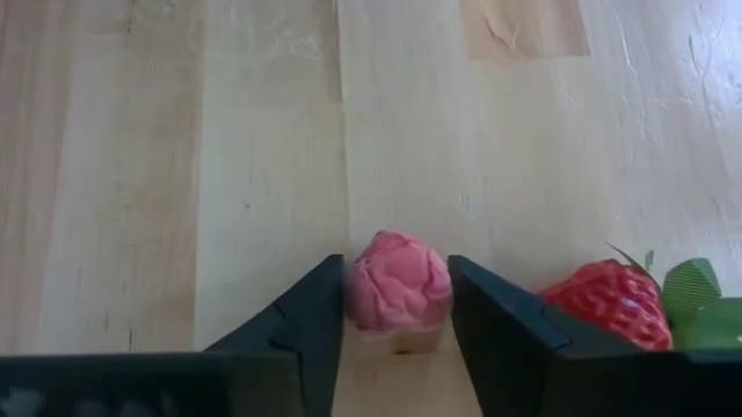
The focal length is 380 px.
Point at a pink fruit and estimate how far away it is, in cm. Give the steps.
Position in the image: (400, 291)
Edge pixels: (354, 264), (445, 320)
Span in pixels = sqrt((445 - 354)^2 + (320 - 264)^2) = 107 px
Actual span ≈ 2.6 cm
Depth = focal length * actual span / span in pixels = 380 * 2.6 / 107 = 9.2 cm
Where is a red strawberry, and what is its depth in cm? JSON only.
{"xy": [611, 304], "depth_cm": 8.8}
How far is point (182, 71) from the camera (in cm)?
12.2
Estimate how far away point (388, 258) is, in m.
0.09
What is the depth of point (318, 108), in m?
0.12
